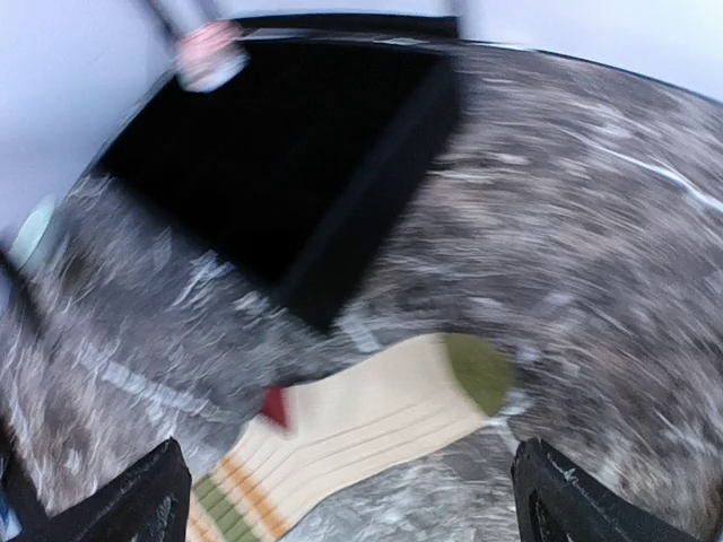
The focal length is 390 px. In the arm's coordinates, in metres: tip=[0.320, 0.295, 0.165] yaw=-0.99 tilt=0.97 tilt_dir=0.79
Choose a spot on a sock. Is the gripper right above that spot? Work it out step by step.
Sock: pixel (322, 435)
Where the gripper would land: (423, 463)
Error right in the picture ≈ -0.066 m
Error up in the picture ≈ 0.021 m
Picture right, in the arm's axes = (cos(yaw), sin(yaw)) = (cos(-0.99), sin(-0.99)) = (0.549, -0.836)
Picture up, in the arm's axes = (-sin(yaw), cos(yaw)) = (0.836, 0.549)
Move = error right × picture right + error up × picture up = -0.066 × (0.549, -0.836) + 0.021 × (0.836, 0.549) = (-0.019, 0.067) m
Goal = tip + move = (0.320, 0.295) + (-0.019, 0.067) = (0.301, 0.362) m
Distance to move = √((-0.019)² + 0.067²) = 0.070 m
Lined up (within 0.02 m)? 0.070 ≥ 0.02, so no
